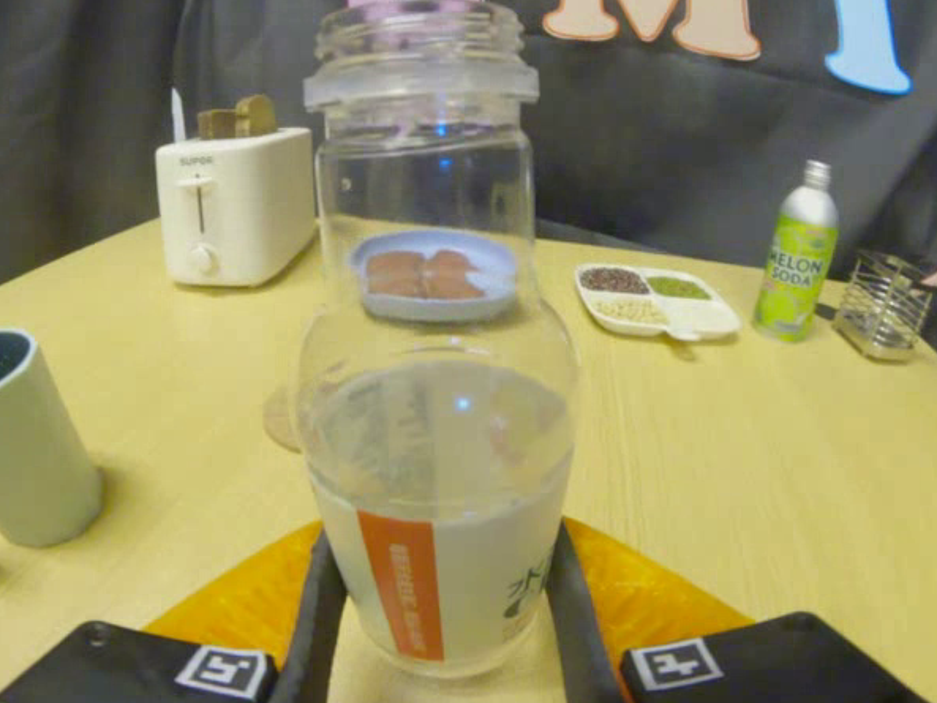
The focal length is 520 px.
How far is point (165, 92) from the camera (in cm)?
83.5
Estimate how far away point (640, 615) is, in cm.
8.8
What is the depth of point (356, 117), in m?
0.077
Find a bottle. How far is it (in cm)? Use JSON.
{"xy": [435, 379], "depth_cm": 8.5}
